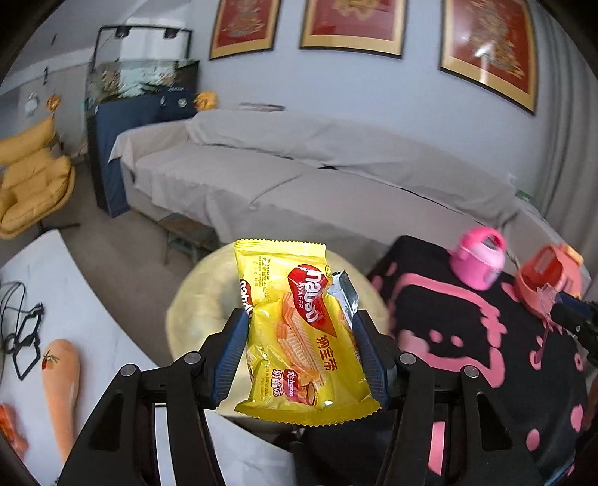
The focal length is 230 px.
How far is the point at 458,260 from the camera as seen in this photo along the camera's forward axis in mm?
374

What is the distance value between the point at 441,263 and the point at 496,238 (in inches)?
5.30

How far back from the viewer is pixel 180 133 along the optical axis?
4.512ft

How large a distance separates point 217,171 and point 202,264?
0.81 m

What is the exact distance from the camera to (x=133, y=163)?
1.09m

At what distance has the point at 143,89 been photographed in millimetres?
1156

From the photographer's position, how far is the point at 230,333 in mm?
94

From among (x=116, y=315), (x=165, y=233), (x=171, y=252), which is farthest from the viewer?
(x=171, y=252)

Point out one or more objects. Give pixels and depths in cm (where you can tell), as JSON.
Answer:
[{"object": "yellow-lined trash bin", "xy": [198, 299], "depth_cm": 24.6}, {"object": "white low table", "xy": [48, 317]}, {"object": "grey sofa", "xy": [317, 179], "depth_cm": 100.1}, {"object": "yellow wafer wrapper", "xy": [299, 336], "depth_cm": 11.4}]

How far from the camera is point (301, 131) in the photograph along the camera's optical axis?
1192 millimetres

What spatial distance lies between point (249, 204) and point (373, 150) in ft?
2.35

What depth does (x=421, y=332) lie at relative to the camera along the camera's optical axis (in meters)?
0.27

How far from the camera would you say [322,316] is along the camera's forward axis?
0.392 ft

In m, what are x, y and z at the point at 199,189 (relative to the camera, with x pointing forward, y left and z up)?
(0.886, 0.426, 0.268)

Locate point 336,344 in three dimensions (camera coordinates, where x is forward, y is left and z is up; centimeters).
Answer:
(10.9, -1.8, -4.6)

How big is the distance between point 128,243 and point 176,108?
41.57 inches

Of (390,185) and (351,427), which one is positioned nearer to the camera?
(351,427)

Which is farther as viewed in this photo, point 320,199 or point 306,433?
point 320,199
